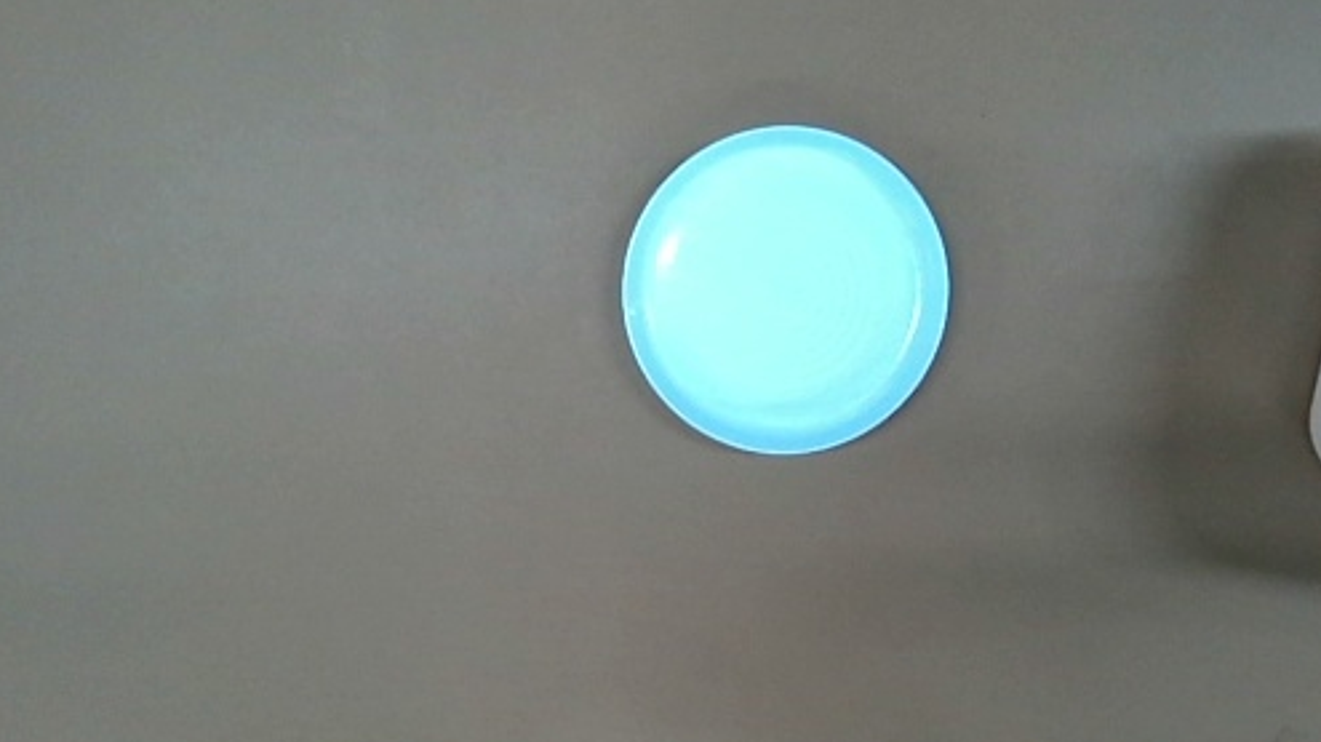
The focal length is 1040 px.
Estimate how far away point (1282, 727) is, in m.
0.636
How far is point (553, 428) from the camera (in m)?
0.625
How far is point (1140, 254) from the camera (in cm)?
59.9
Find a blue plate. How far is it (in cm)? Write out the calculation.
Position in the image: (785, 273)
Edge pixels: (670, 406), (902, 174)
Size in the image = √((902 − 670)² + (406 − 174)²) = 328 px
True size ≈ 18.6 cm
Depth = focal length × true size / size in the image = 1040 × 18.6 / 328 = 59.0 cm
